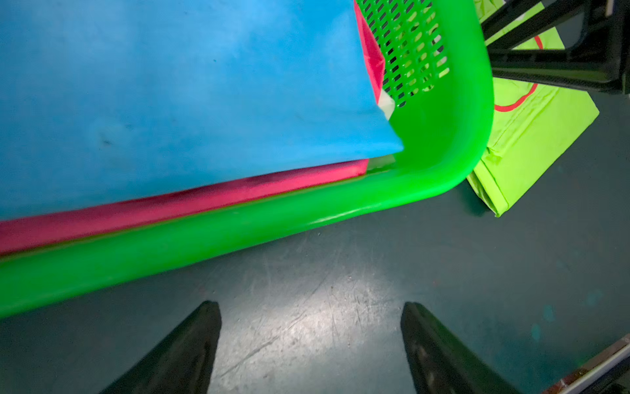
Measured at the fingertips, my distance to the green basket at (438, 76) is 15.1 cm.
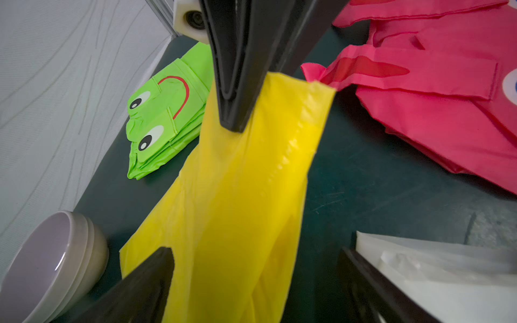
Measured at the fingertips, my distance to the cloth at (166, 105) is 30.8 cm.
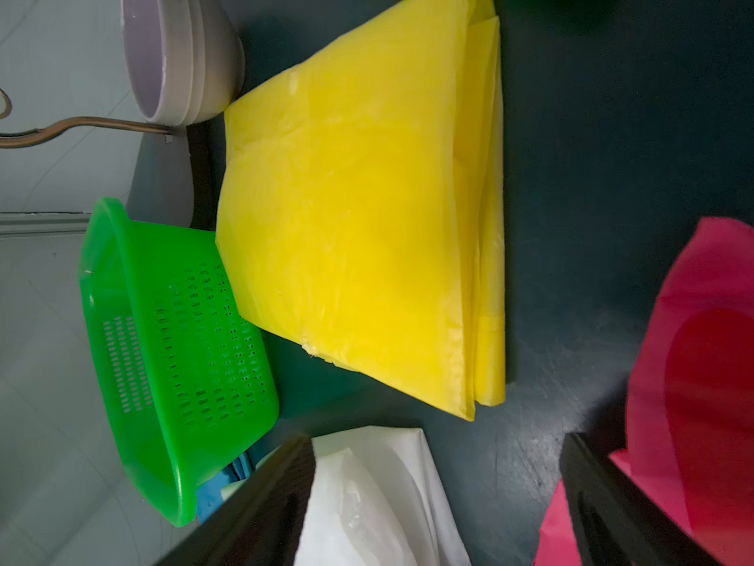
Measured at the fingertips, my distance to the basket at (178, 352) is 26.2 cm.
